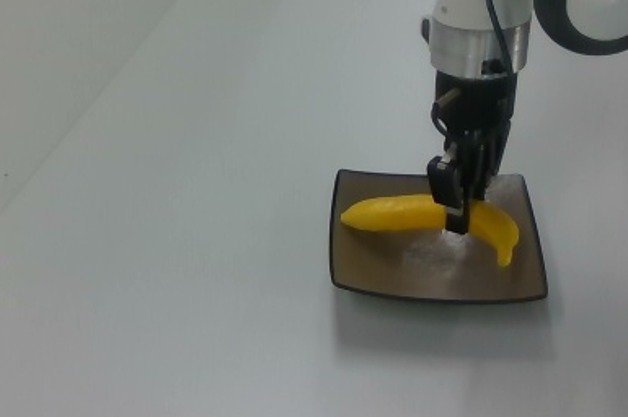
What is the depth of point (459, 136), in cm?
95.3
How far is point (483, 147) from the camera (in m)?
0.969
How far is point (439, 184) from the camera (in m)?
0.967
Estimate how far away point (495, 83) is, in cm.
93.0
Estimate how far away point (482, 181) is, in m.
1.022
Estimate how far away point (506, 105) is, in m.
0.940
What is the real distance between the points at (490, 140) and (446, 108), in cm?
6.9
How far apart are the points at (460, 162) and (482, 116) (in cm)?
5.4
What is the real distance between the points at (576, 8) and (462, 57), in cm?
14.2
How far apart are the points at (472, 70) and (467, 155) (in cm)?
9.4
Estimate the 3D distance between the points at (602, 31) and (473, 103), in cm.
16.7
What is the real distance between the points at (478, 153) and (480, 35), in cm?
13.1
